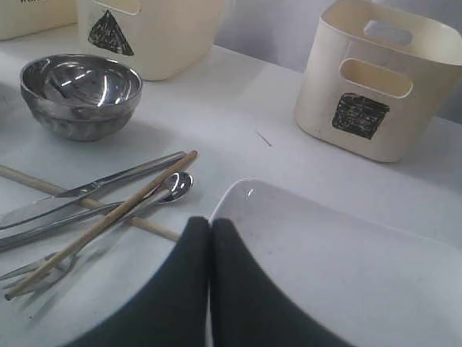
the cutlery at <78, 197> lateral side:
left
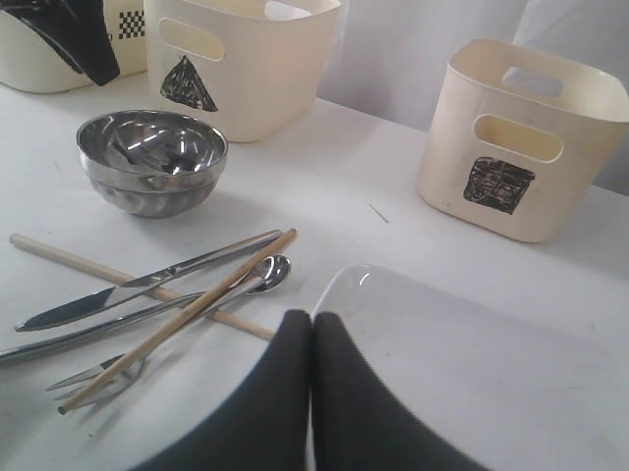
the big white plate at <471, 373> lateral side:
right
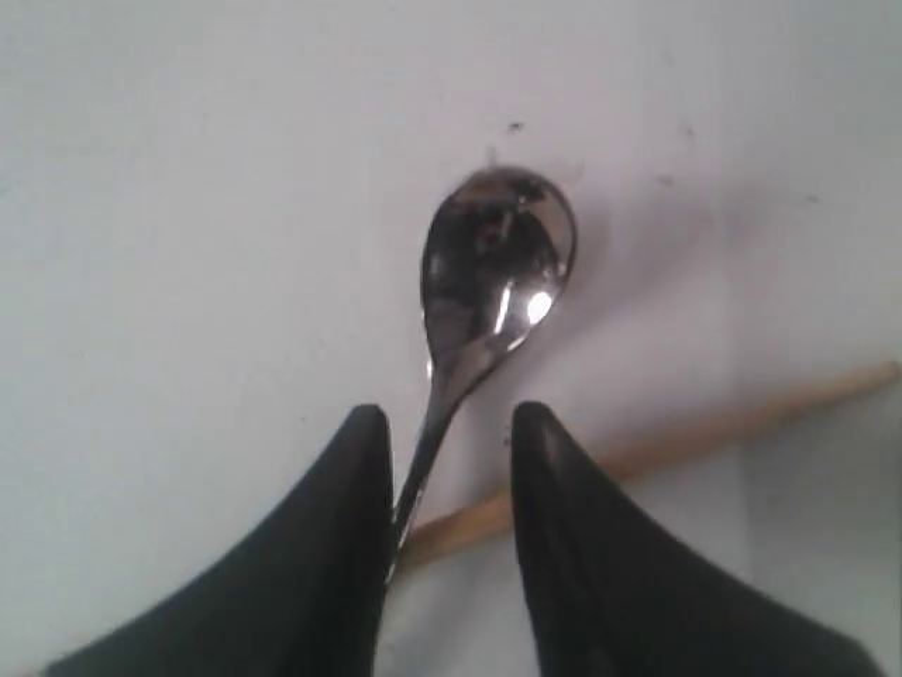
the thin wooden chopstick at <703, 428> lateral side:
right
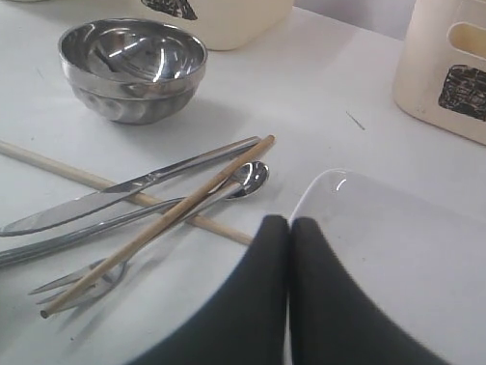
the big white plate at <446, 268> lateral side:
right
